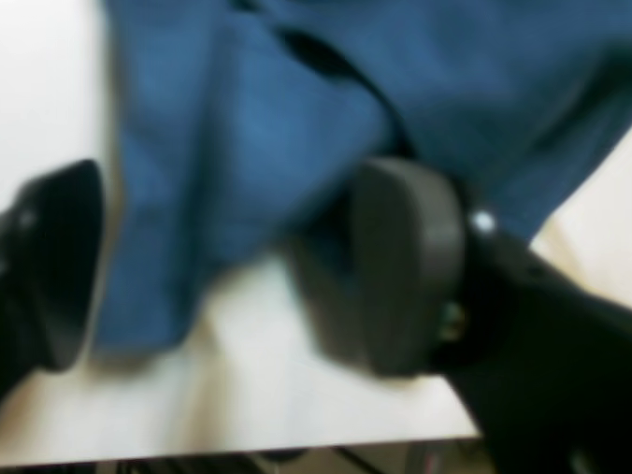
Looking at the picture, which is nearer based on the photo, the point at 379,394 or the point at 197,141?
the point at 197,141

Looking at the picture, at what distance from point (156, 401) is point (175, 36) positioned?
126 millimetres

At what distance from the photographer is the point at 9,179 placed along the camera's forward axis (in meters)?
0.14

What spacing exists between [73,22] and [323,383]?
0.553 feet

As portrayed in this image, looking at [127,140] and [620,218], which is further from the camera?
[620,218]

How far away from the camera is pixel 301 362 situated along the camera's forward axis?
0.700ft

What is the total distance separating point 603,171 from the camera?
0.35m

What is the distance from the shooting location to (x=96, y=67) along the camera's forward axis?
15.1 centimetres

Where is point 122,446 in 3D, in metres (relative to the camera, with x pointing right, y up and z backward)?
(-0.069, -0.075, -0.174)

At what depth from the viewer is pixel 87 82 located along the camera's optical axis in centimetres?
14.9

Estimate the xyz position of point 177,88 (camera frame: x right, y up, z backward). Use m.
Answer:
(-0.043, 0.046, -0.152)

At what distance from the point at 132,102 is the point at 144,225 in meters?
0.04

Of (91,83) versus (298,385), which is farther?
(298,385)

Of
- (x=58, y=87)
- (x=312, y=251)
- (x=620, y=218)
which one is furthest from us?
(x=620, y=218)

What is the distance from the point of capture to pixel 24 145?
0.461ft

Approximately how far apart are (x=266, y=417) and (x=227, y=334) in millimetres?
42

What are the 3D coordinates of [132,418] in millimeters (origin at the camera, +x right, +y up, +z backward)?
(-65, -65, -174)

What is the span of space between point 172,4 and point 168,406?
13.9 cm

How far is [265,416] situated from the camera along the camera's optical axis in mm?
207

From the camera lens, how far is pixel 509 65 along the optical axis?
0.18 m

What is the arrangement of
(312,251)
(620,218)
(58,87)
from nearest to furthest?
1. (58,87)
2. (312,251)
3. (620,218)

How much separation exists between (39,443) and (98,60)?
4.97 inches

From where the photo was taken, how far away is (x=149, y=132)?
15.1 centimetres
